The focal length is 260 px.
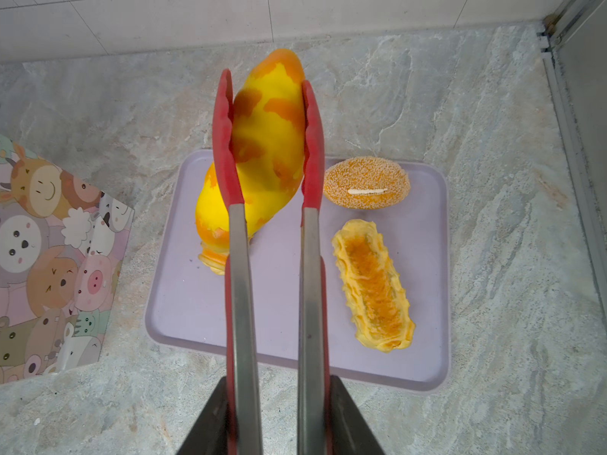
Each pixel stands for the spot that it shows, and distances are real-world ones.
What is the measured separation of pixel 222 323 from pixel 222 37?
1.559 ft

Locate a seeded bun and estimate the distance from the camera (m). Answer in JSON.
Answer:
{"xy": [366, 186], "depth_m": 0.323}

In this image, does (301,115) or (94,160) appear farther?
(94,160)

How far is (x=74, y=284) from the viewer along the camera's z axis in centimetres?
27.2

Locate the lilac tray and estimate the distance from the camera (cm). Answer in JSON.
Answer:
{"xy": [196, 314], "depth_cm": 32.3}

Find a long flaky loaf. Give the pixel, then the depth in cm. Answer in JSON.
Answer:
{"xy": [373, 291], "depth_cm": 28.9}

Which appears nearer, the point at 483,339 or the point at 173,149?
the point at 483,339

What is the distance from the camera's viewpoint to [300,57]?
452 millimetres

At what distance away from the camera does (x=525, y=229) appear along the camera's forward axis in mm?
354

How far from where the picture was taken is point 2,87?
18.12 inches

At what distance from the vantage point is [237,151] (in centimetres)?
13.6

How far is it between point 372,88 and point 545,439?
46.3 centimetres

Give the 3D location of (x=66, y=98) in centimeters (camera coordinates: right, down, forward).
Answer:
(-43.6, -22.2, 44.5)

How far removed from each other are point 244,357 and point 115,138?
1.588 ft

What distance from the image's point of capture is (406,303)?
0.289 meters

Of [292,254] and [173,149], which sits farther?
[173,149]

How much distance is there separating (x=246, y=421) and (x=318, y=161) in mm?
102

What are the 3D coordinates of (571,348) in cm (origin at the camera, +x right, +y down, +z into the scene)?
(30.2, 12.8, 31.1)

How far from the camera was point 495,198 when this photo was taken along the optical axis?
1.206ft

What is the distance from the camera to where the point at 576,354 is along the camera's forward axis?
0.309 metres
